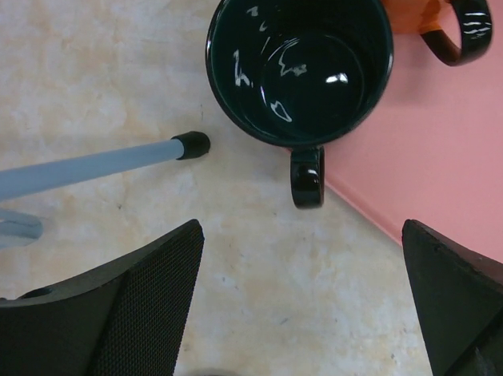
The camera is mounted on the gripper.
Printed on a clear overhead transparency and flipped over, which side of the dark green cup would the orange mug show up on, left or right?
Left.

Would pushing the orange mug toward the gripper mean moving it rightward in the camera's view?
No.

